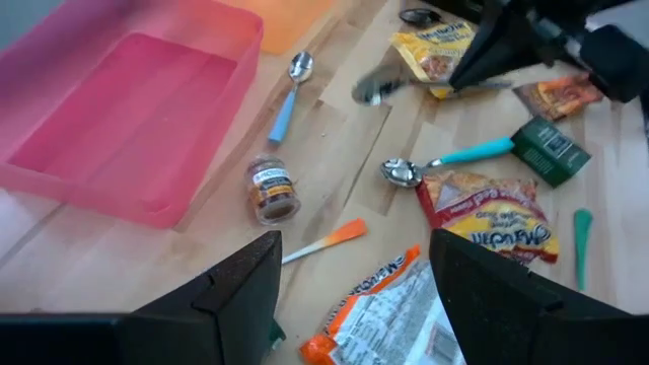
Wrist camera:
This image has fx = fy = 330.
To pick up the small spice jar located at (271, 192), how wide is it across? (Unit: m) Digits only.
0.04

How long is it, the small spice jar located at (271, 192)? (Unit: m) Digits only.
0.06

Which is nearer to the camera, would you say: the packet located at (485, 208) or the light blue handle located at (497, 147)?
packet

